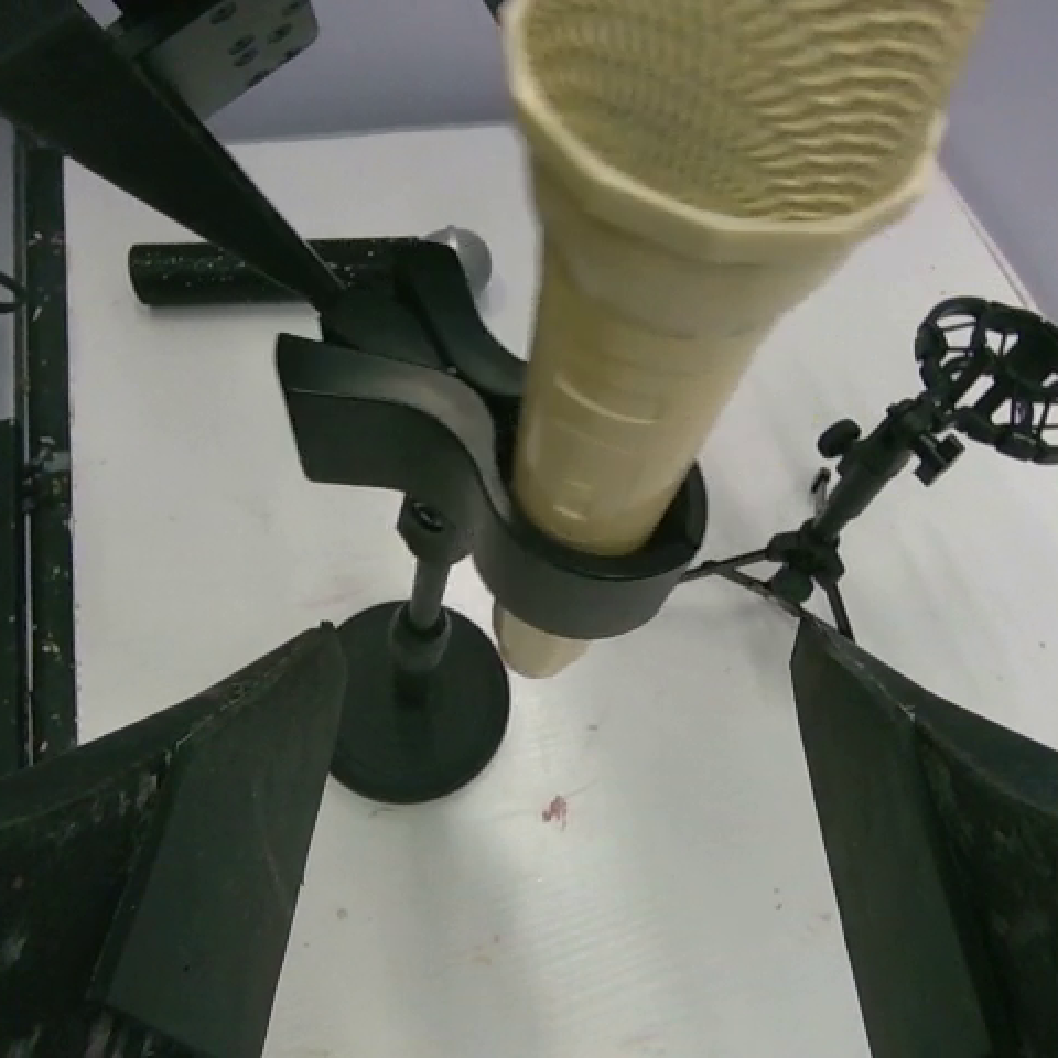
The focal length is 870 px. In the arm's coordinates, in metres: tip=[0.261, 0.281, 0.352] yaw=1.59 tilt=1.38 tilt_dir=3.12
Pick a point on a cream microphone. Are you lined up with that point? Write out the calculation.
Cream microphone: pixel (677, 219)
Where the gripper would land if lowered straight down: (482, 890)
Gap right in the image ≈ 0.005 m
Gap up in the image ≈ 0.029 m
Image right, in the arm's axes = (cos(yaw), sin(yaw)) = (cos(1.59), sin(1.59)) = (-0.019, 1.000)
Image up, in the arm's axes = (-sin(yaw), cos(yaw)) = (-1.000, -0.019)
Move = gap right × image right + gap up × image up = 0.005 × (-0.019, 1.000) + 0.029 × (-1.000, -0.019) = (-0.029, 0.004) m
Target = tip + move = (0.261, 0.281) + (-0.029, 0.004) = (0.232, 0.285) m
Length of the move = √((-0.029)² + 0.004²) = 0.029 m
Lined up (within 0.02 m)? 0.029 ≥ 0.02, so no
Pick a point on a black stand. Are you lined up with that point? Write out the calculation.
Black stand: pixel (428, 682)
Where the gripper would land if lowered straight down: (482, 890)
Gap right in the image ≈ -0.035 m
Gap up in the image ≈ 0.099 m
Image right, in the arm's axes = (cos(yaw), sin(yaw)) = (cos(1.59), sin(1.59)) = (-0.019, 1.000)
Image up, in the arm's axes = (-sin(yaw), cos(yaw)) = (-1.000, -0.019)
Move = gap right × image right + gap up × image up = -0.035 × (-0.019, 1.000) + 0.099 × (-1.000, -0.019) = (-0.098, -0.037) m
Target = tip + move = (0.261, 0.281) + (-0.098, -0.037) = (0.163, 0.244) m
Length of the move = √((-0.098)² + (-0.037)²) = 0.105 m
Lined up (within 0.02 m)? 0.105 ≥ 0.02, so no
